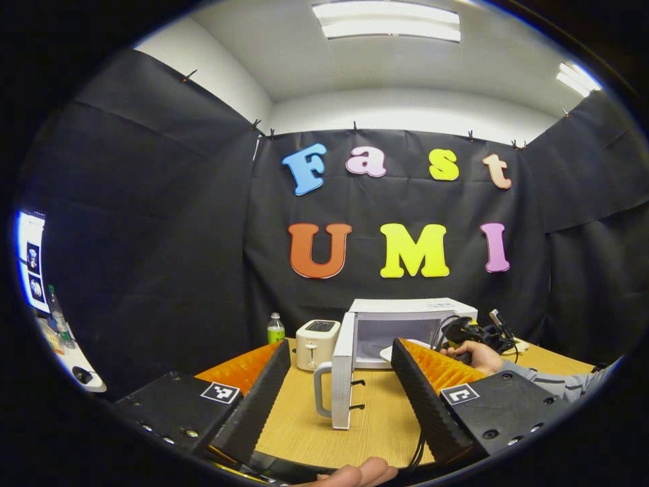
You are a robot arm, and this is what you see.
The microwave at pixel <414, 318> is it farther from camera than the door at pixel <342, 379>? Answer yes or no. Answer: Yes
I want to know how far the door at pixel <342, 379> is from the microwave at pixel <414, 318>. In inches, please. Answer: Around 13.5 inches, point to point.
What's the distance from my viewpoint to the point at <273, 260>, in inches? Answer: Somewhere near 38.7 inches.
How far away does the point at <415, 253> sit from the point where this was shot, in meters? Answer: It's about 0.922 meters away.
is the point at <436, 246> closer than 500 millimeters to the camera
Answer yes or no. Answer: No
